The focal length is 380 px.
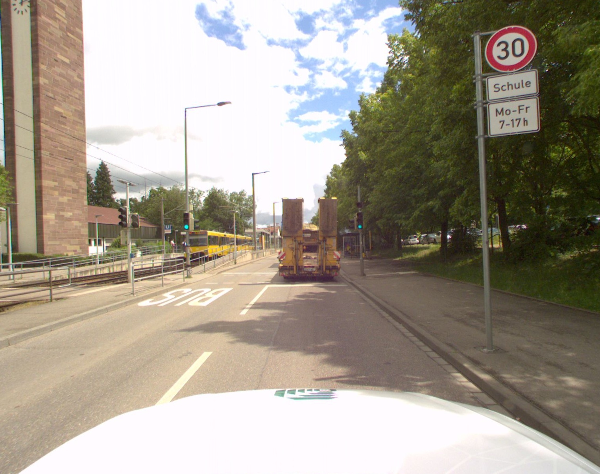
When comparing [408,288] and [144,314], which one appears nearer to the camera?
[144,314]

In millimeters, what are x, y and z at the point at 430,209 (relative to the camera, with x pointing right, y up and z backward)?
(5647, 1170, -16523)

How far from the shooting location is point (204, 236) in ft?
144

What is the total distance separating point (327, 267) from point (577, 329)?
33.4 feet

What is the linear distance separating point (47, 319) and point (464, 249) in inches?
869

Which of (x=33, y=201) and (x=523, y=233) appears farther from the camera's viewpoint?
(x=33, y=201)

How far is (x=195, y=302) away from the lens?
33.9 feet

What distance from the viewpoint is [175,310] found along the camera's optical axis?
8.96 meters

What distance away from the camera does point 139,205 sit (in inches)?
2808

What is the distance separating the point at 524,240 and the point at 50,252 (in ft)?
119

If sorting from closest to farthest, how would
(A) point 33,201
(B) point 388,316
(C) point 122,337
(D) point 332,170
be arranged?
1. (C) point 122,337
2. (B) point 388,316
3. (A) point 33,201
4. (D) point 332,170

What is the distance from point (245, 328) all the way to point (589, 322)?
586 centimetres

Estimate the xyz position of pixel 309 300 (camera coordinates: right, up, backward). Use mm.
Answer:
(267, -1726, -10438)

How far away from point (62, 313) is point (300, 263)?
8.96 m

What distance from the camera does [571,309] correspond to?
24.5ft

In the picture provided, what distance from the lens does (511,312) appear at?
7326 mm

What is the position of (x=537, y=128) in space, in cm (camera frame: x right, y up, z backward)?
(309, 140, -498)

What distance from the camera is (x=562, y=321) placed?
648cm

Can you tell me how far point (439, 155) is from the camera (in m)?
13.3

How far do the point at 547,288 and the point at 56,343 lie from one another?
10.8 metres

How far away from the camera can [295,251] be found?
15.4 metres

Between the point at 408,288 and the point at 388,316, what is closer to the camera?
the point at 388,316

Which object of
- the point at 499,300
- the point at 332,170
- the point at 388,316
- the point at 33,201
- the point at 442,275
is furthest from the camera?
the point at 332,170
